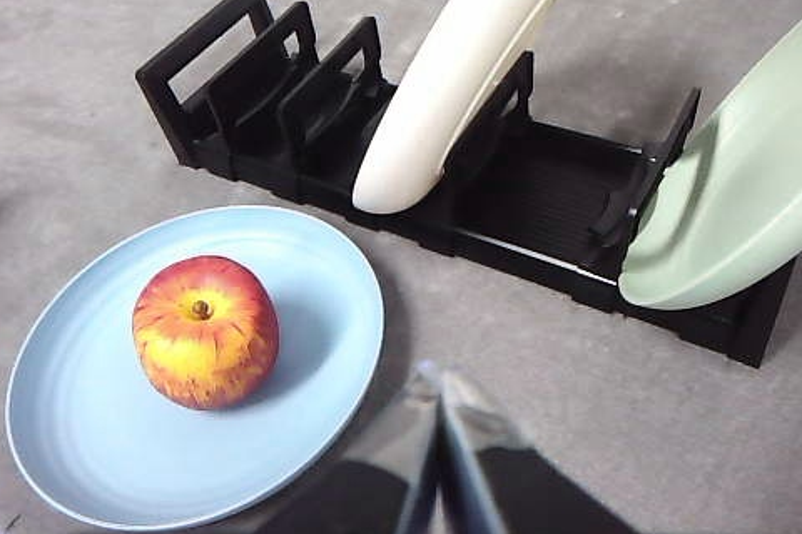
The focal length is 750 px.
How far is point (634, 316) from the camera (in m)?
0.406
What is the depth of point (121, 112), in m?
0.580
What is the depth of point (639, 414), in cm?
37.1
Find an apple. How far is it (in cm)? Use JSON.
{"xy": [203, 322], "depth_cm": 35.6}
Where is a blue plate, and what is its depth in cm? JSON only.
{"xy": [117, 456], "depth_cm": 37.9}
